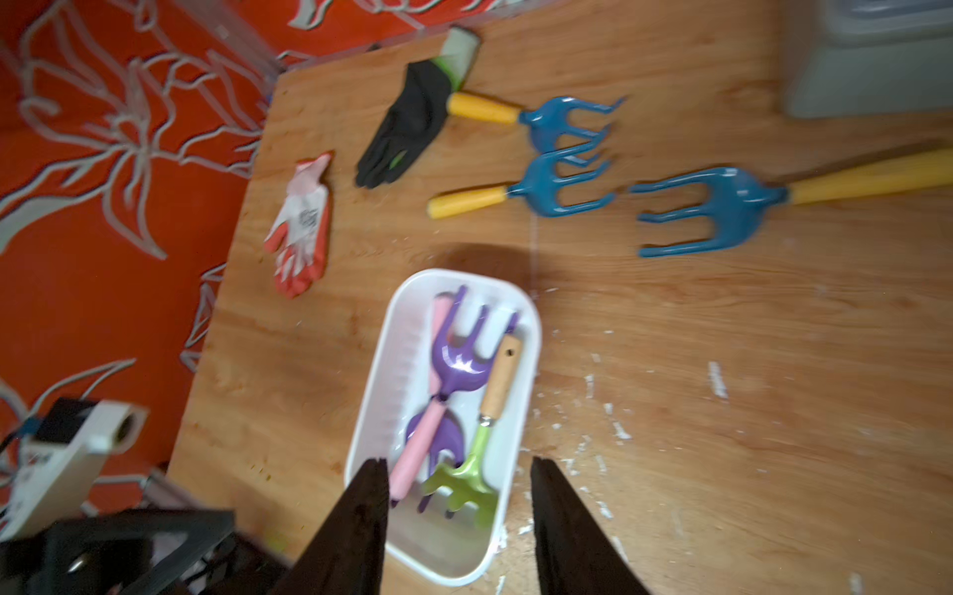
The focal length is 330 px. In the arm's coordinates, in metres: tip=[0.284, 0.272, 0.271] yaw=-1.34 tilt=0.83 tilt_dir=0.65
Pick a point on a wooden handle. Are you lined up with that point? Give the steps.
Wooden handle: pixel (511, 345)
Spot straight below the gripper: (576, 419)
Error right in the image ≈ -0.056 m
Error up in the image ≈ 0.067 m
Image right, in the arm's axes = (cos(yaw), sin(yaw)) = (cos(-1.34), sin(-1.34)) = (0.229, -0.973)
Image up, in the arm's axes = (-sin(yaw), cos(yaw)) = (0.973, 0.229)
Move = error right × image right + error up × image up = -0.056 × (0.229, -0.973) + 0.067 × (0.973, 0.229) = (0.052, 0.070) m
Target = tip + move = (0.284, 0.272) + (0.052, 0.070) = (0.336, 0.342) m
Distance to move = √(0.052² + 0.070²) = 0.087 m
Lined up (within 0.02 m)? 0.087 ≥ 0.02, so no
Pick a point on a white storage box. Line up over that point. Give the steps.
White storage box: pixel (444, 548)
Spot straight below the gripper: (576, 419)
Error right in the image ≈ -0.118 m
Error up in the image ≈ -0.105 m
Image right, in the arm's axes = (cos(yaw), sin(yaw)) = (cos(-1.34), sin(-1.34)) = (0.229, -0.973)
Image up, in the arm's axes = (-sin(yaw), cos(yaw)) = (0.973, 0.229)
Move = error right × image right + error up × image up = -0.118 × (0.229, -0.973) + (-0.105) × (0.973, 0.229) = (-0.129, 0.091) m
Target = tip + move = (0.284, 0.272) + (-0.129, 0.091) = (0.155, 0.363) m
Distance to move = √((-0.129)² + 0.091²) = 0.158 m
Already lined up (within 0.02 m)? 0.158 ≥ 0.02, so no
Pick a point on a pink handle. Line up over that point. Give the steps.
Pink handle: pixel (418, 445)
Spot straight below the gripper: (576, 419)
Error right in the image ≈ -0.157 m
Error up in the image ≈ -0.027 m
Image right, in the arm's axes = (cos(yaw), sin(yaw)) = (cos(-1.34), sin(-1.34)) = (0.229, -0.973)
Image up, in the arm's axes = (-sin(yaw), cos(yaw)) = (0.973, 0.229)
Move = error right × image right + error up × image up = -0.157 × (0.229, -0.973) + (-0.027) × (0.973, 0.229) = (-0.062, 0.147) m
Target = tip + move = (0.284, 0.272) + (-0.062, 0.147) = (0.222, 0.419) m
Distance to move = √((-0.062)² + 0.147²) = 0.160 m
Already lined up (within 0.02 m)? 0.160 ≥ 0.02, so no
